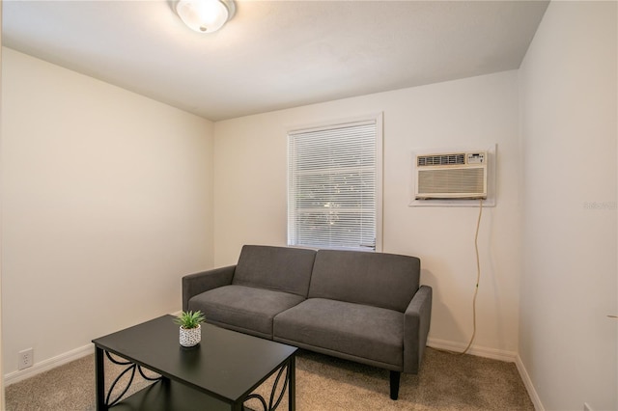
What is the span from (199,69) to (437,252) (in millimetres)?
2541

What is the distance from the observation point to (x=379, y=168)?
299 centimetres

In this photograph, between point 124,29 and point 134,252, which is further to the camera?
point 134,252

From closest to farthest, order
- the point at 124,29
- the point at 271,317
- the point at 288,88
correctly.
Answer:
1. the point at 124,29
2. the point at 271,317
3. the point at 288,88

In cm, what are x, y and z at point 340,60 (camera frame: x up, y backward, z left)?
(111, -239, -24)

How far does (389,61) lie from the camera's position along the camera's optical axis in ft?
7.87

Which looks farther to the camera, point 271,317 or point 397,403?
point 271,317

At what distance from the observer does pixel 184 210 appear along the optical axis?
357 cm

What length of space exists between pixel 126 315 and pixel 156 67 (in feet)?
7.35

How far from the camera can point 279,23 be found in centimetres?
195

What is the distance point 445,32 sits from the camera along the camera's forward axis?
203 centimetres

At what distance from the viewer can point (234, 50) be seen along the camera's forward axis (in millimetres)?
2244

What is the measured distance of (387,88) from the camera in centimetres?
290

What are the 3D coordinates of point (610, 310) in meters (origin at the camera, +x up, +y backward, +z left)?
(-0.42, -1.24, -1.20)

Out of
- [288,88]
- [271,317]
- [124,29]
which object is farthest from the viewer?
[288,88]

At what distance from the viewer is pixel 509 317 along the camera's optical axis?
2525 mm

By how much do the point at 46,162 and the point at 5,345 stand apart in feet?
4.39

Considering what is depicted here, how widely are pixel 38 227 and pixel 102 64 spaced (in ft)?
4.40

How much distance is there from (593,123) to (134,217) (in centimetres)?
340

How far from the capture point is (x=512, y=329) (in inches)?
99.2

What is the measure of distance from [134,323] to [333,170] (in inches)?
97.6

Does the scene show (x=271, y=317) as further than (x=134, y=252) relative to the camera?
No

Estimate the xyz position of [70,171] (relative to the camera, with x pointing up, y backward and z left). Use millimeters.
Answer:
(279, -2539, 1934)
